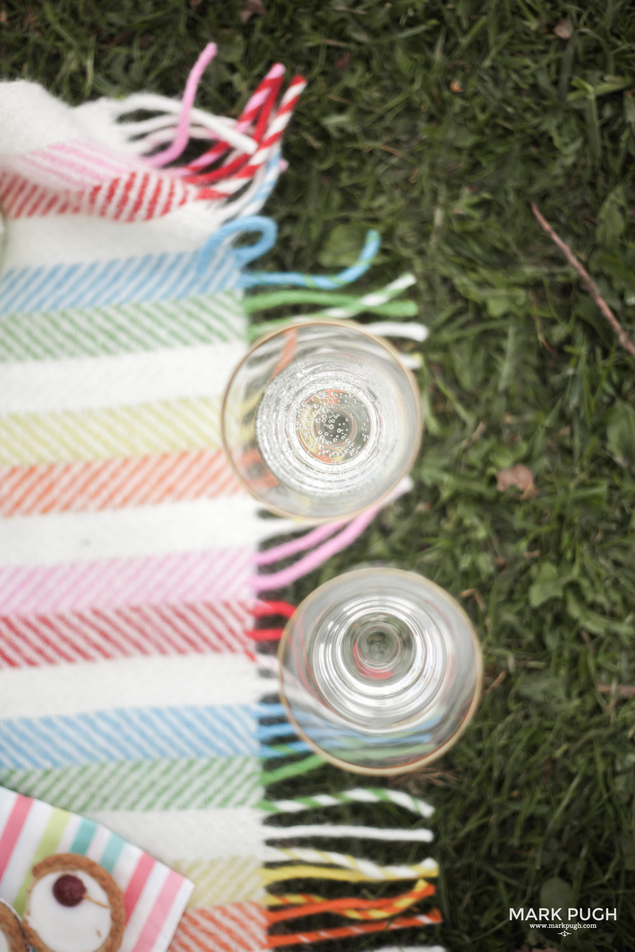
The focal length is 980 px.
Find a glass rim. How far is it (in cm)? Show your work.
Position in the image: (432, 753)
Opposite edges: (377, 567), (394, 774)
Span in pixels = √((394 - 377)² + (774 - 567)²) = 208 px
Physical span ≈ 8.5 cm
Distance = focal length · physical span / span in pixels = 980 · 8.5 / 208 = 40.0 cm
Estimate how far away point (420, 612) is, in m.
0.425
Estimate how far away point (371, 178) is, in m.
0.479
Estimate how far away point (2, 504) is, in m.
0.459
